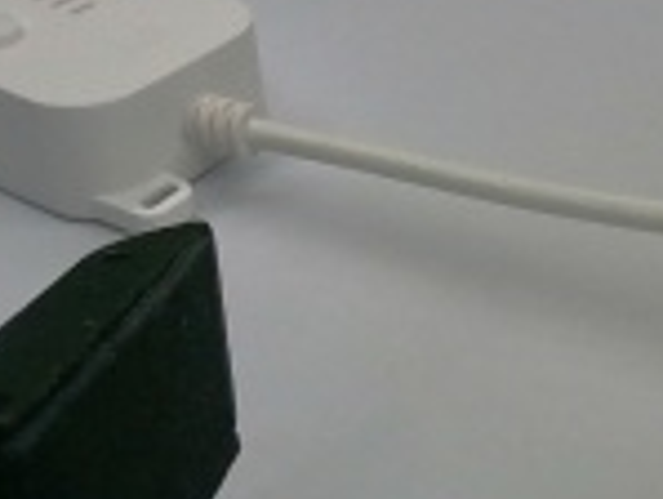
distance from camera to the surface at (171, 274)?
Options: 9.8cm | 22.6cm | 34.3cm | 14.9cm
9.8cm
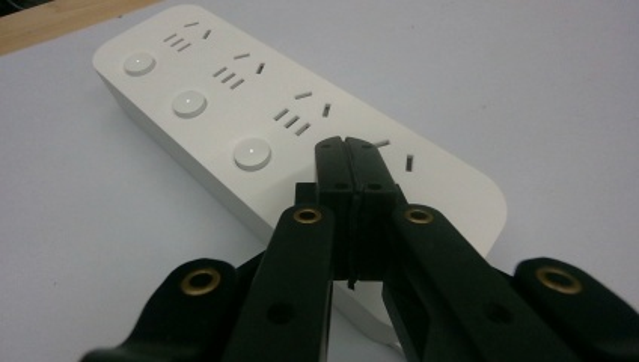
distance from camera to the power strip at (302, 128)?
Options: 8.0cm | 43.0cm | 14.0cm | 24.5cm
14.0cm
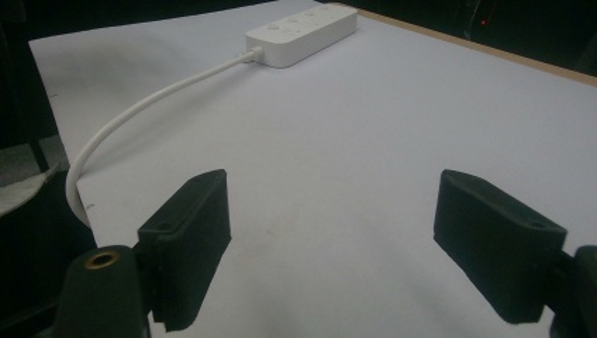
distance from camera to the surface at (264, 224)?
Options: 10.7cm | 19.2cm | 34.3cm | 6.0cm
19.2cm
